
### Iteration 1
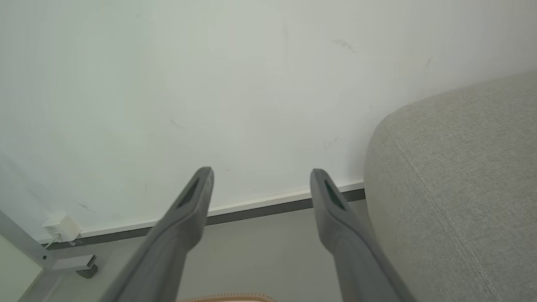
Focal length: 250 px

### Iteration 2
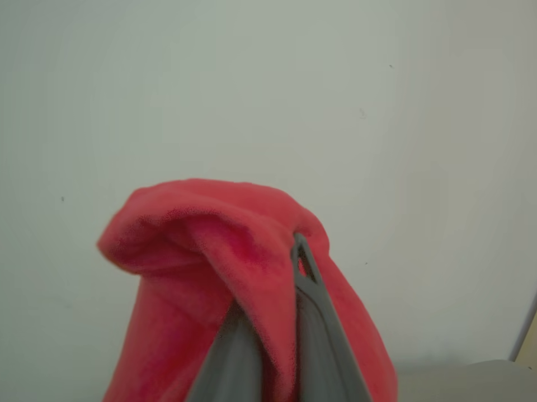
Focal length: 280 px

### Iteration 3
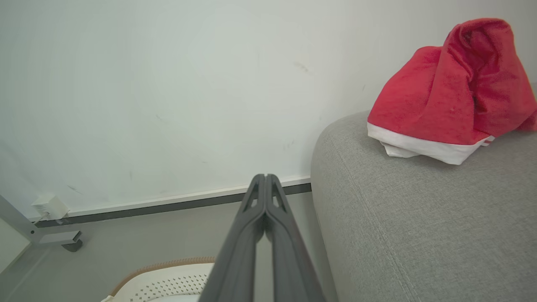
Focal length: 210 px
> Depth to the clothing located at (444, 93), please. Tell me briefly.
Around 221 mm.
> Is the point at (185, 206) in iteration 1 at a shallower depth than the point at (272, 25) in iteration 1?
Yes.
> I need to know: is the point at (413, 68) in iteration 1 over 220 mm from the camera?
Yes.
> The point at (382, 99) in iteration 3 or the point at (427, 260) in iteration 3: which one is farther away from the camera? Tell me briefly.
The point at (382, 99) in iteration 3, it's more distant.
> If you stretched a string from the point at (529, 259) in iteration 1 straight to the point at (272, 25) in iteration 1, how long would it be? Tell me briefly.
I'd say 495 mm.
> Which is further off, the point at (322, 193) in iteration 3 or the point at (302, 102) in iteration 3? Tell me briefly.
the point at (302, 102) in iteration 3
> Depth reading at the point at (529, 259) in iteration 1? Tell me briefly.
That's 179 mm.
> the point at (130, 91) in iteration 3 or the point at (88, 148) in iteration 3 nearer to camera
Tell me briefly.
Pretty sure it's the point at (130, 91) in iteration 3.
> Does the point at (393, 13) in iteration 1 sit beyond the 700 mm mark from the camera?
No.
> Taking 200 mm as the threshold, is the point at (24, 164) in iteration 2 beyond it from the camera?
Yes.
